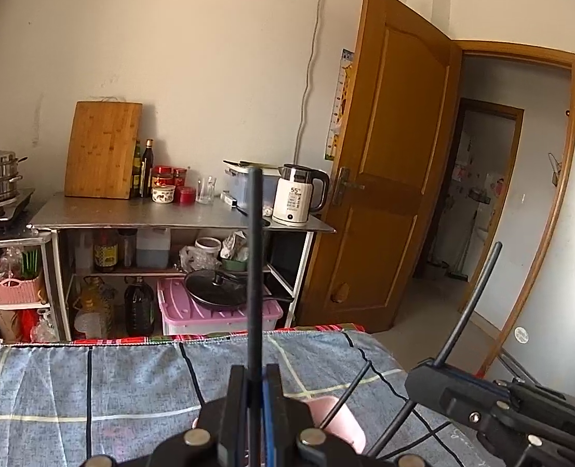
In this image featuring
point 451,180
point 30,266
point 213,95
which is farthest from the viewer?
point 451,180

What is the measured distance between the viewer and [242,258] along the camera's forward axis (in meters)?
1.586

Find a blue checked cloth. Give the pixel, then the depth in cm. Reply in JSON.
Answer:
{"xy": [75, 391], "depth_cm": 33.6}

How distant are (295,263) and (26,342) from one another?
1347 millimetres

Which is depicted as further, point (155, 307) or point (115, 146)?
point (155, 307)

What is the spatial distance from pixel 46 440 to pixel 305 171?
3.897ft

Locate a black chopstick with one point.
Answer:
(254, 267)

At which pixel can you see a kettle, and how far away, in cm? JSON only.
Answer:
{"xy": [298, 194], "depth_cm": 126.1}

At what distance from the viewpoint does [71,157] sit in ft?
3.756

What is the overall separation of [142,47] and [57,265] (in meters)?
1.023

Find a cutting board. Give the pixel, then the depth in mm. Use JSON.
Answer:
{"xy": [104, 150], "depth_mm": 1201}

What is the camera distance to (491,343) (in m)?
2.241

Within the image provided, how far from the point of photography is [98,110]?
3.793 feet

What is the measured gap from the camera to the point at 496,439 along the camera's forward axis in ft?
0.285

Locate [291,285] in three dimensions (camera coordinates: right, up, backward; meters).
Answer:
(0.020, -0.245, -1.501)

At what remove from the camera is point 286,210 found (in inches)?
50.43

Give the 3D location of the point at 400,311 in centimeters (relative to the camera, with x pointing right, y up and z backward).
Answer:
(91.6, -59.5, -240.0)

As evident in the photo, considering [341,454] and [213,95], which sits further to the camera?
[213,95]

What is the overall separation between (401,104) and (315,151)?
55.5 centimetres

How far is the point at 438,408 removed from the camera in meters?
0.120

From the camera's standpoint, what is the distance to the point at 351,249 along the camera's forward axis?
1.633m

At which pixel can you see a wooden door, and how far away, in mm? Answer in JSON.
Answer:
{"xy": [392, 152], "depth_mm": 1537}
